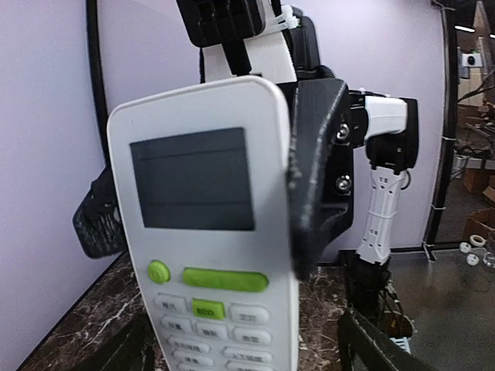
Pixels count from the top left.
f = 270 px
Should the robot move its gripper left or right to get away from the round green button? Right
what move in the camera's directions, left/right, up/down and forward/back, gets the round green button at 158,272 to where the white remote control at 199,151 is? Right 1.6 centimetres, up 3.7 centimetres, back 1.1 centimetres
